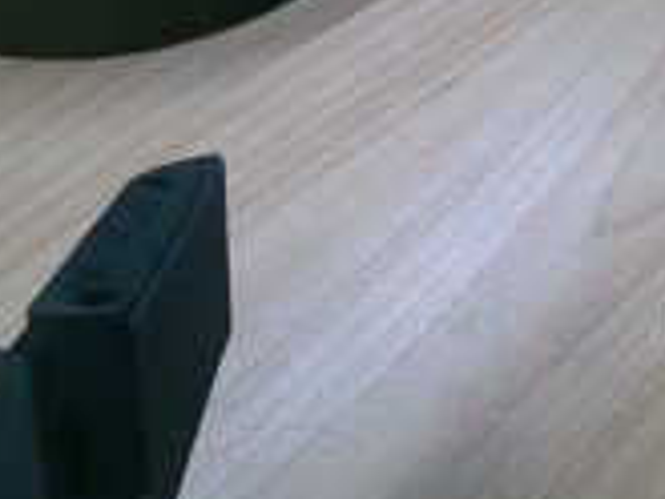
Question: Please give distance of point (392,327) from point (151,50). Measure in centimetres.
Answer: 9.1 centimetres.

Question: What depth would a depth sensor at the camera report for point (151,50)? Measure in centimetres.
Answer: 19.7 centimetres.

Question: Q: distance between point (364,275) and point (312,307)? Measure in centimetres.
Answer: 1.1 centimetres.

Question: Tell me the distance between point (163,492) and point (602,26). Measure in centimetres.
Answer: 15.2 centimetres.

